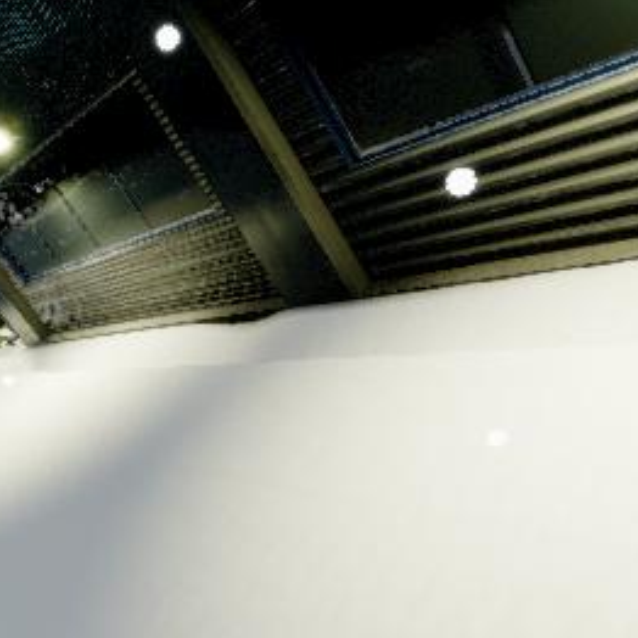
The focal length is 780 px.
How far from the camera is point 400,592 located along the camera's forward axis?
10.7 feet

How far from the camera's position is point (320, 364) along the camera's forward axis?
565cm

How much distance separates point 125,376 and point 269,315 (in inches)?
67.1

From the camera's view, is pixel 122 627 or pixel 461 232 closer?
pixel 122 627

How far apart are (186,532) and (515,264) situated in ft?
9.54

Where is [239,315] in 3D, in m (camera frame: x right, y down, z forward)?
(-0.88, -0.01, 8.17)

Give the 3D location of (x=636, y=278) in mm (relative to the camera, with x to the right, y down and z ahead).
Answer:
(1709, -192, 4768)

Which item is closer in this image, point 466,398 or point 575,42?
point 466,398

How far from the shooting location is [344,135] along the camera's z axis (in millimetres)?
6112

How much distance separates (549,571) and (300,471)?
1766 millimetres

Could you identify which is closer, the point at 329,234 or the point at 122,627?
the point at 122,627

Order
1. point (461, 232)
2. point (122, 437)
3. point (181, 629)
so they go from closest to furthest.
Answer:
point (181, 629), point (461, 232), point (122, 437)

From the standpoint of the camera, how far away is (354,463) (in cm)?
427

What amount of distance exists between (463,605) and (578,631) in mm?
446

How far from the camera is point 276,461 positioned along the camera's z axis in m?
4.73

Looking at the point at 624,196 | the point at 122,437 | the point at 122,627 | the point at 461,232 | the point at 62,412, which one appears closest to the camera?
the point at 122,627

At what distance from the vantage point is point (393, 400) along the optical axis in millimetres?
4668

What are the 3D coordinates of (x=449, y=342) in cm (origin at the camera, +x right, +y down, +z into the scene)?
(79, 18, 527)

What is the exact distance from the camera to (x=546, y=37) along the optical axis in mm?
4841

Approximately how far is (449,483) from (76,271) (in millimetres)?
8187

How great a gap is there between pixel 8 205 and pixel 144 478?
23.1ft

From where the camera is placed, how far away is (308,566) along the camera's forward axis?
146 inches

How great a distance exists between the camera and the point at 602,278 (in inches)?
196
